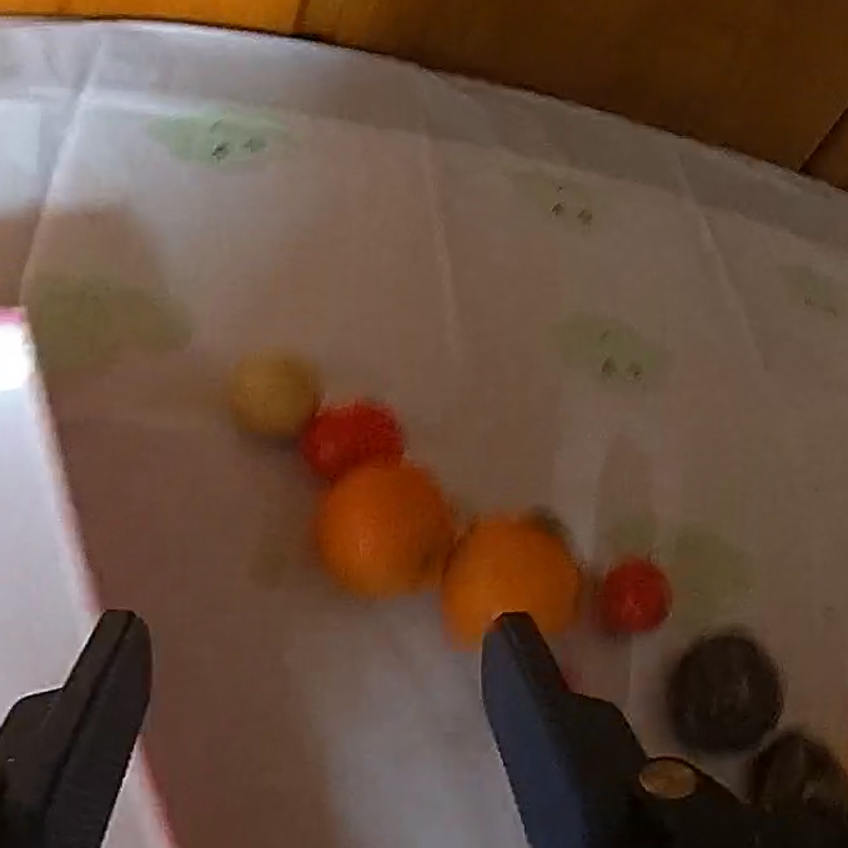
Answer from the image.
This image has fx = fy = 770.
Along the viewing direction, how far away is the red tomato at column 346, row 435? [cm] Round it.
23 cm

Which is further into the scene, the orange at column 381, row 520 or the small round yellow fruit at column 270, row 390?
the small round yellow fruit

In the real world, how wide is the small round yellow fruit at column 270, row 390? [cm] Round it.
3 cm

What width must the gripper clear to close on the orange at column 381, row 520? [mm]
39 mm

